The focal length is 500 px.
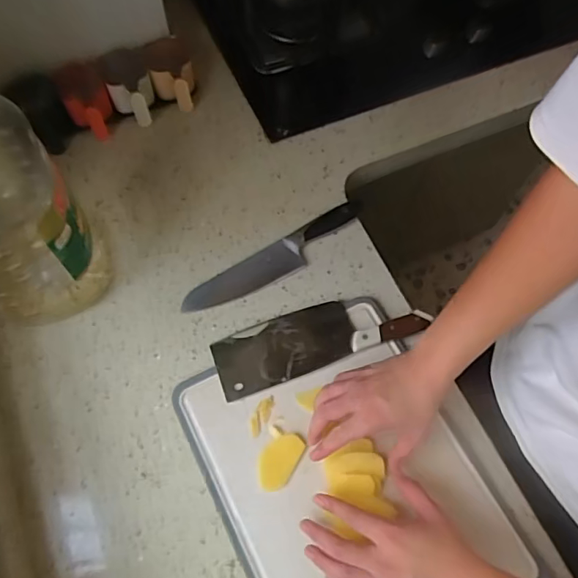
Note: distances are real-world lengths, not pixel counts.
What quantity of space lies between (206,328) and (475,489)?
37.9 centimetres

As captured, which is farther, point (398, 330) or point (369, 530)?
point (398, 330)

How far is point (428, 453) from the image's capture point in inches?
23.22

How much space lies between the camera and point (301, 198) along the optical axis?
0.745m

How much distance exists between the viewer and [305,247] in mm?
706

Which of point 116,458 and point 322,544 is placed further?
point 116,458

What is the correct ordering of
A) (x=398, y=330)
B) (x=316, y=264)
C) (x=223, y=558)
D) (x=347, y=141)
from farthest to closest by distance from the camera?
(x=347, y=141) → (x=316, y=264) → (x=398, y=330) → (x=223, y=558)

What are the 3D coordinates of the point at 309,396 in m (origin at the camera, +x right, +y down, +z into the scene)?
(0.025, 0.131, 0.610)

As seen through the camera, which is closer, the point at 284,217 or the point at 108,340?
the point at 108,340

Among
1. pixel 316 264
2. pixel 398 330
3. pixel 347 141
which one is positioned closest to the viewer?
pixel 398 330

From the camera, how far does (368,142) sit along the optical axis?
79.3cm

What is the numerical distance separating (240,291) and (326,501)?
0.290 metres

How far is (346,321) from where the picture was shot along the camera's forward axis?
65.2 cm

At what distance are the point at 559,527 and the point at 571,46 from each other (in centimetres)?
78.6

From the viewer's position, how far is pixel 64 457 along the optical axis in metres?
0.588

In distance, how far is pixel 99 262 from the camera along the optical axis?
0.685 meters

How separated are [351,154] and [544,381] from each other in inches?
16.92

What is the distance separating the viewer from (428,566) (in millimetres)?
468

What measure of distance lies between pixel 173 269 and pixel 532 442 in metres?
0.496

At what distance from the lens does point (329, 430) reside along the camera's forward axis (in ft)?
1.760

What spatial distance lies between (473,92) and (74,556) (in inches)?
34.45

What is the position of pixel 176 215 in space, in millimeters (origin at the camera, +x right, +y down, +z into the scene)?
(-162, -107, 731)

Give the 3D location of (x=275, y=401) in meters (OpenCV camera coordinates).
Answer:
(-0.017, 0.135, 0.607)
